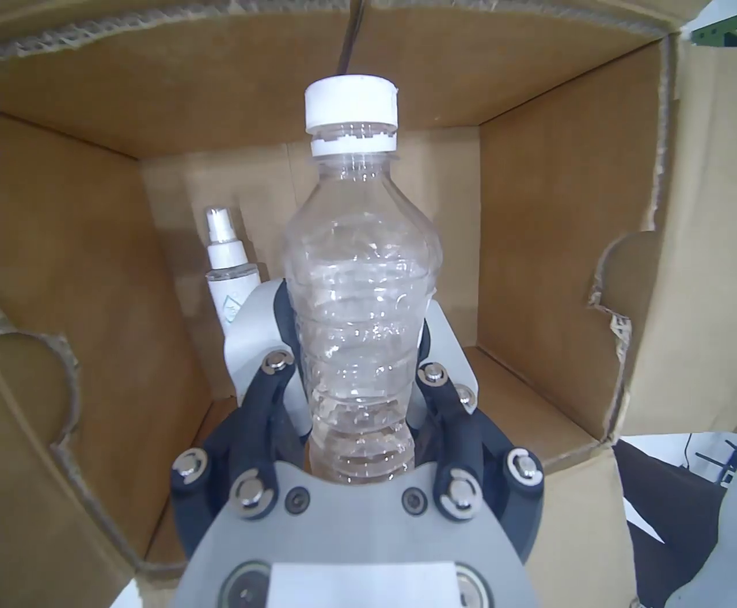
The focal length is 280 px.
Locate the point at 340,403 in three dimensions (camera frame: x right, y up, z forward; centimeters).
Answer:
(-0.7, -3.7, 10.4)

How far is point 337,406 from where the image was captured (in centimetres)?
10.4

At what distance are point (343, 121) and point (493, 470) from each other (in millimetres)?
108

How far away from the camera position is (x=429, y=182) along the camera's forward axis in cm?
26.4

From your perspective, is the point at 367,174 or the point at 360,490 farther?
the point at 367,174

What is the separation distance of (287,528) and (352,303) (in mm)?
61

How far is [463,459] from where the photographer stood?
67 millimetres

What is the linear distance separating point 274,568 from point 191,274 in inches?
9.61

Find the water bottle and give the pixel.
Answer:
(360, 299)

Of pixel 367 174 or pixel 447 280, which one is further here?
pixel 447 280

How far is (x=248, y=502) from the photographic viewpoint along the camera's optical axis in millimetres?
62

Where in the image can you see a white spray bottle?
(227, 266)

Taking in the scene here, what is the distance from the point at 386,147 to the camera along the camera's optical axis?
0.088m

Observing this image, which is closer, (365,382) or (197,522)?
(197,522)

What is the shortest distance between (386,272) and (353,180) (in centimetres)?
3.2

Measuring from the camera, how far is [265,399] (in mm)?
80

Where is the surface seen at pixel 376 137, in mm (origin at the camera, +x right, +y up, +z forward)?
(6, 53, 86)

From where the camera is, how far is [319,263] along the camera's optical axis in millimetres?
86

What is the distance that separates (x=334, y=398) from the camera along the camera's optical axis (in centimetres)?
10.4
